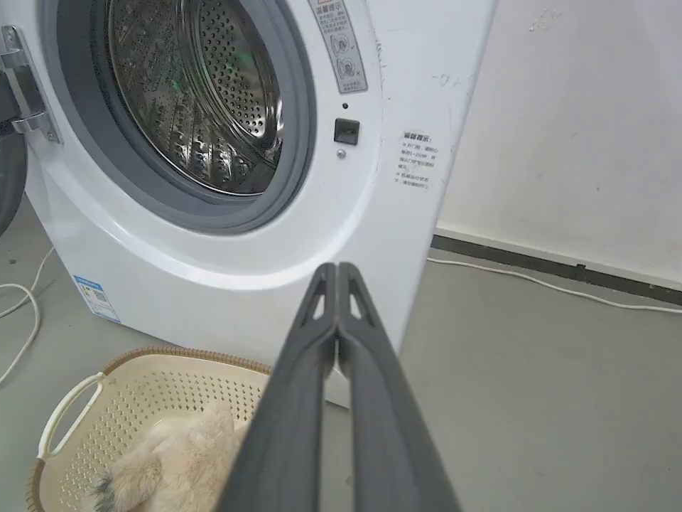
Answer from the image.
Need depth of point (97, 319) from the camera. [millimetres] Maybe 712 millimetres.
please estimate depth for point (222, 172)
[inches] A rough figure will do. 21 inches, roughly.
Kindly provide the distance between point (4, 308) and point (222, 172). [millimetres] Best guess: 645 millimetres.
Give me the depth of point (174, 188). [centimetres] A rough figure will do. Looks like 50 centimetres.
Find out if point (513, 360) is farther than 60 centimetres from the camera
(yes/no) Yes.
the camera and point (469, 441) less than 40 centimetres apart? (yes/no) No.
